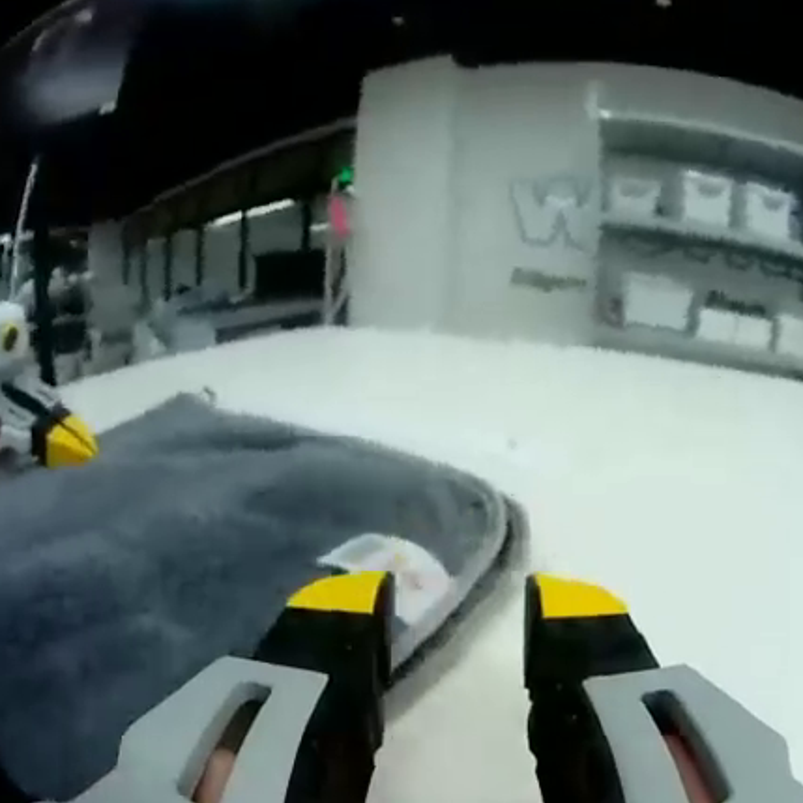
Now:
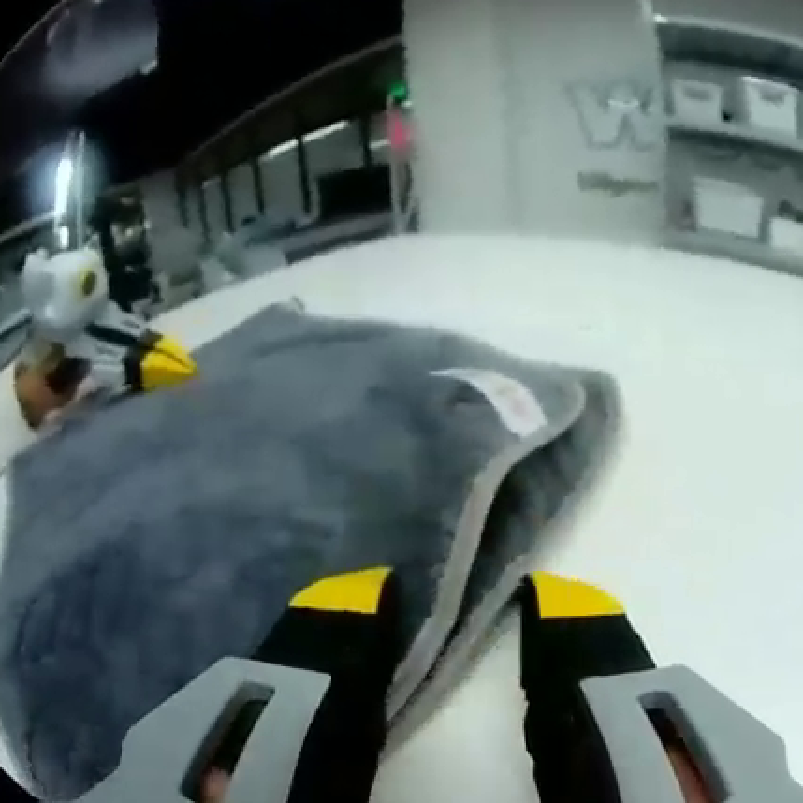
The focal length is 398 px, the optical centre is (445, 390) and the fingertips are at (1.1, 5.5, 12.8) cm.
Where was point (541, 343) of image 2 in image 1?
[461, 457]
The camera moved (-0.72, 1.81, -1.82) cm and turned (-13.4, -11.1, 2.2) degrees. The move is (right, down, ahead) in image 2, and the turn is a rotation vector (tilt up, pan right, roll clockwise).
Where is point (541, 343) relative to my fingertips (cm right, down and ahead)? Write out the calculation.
Same point in image 1: (461, 457)
Lens distortion: too large to triangulate
Depth ≈ 31.2 cm
Right of the camera ≈ 7.7 cm
Down from the camera ≈ -3.8 cm
Offset = (right, down, depth) − fingertips = (7.7, -3.8, 31.2) − (1.1, 5.5, 12.8) = (6.6, -9.3, 18.4) cm
Between the fingers? no
